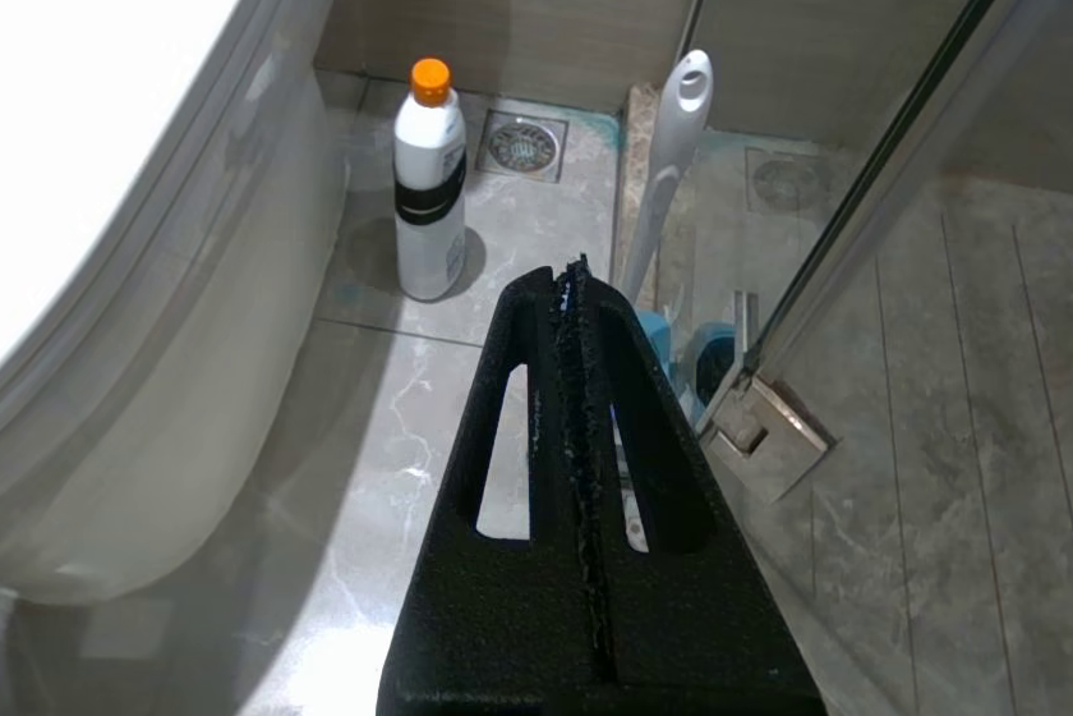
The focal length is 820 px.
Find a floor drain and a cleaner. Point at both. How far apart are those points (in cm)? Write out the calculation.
Floor drain: pixel (524, 145), depth ≈ 96.2 cm
Cleaner: pixel (428, 184), depth ≈ 70.3 cm
Difference in the image plane ≈ 13.3 cm
Depth difference = 96.2 - 70.3 = 25.9 cm
Straight-line distance = √(difference in the image plane² + depth difference²) = √(13.3² + 25.9²) = 29.1 cm
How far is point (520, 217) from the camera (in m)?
0.908
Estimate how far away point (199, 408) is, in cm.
61.9
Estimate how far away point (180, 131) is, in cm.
40.1
